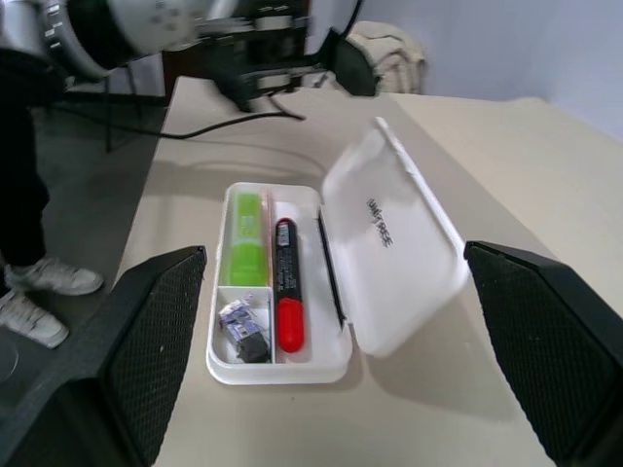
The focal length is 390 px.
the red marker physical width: 0.7 inches
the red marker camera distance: 10.3 inches
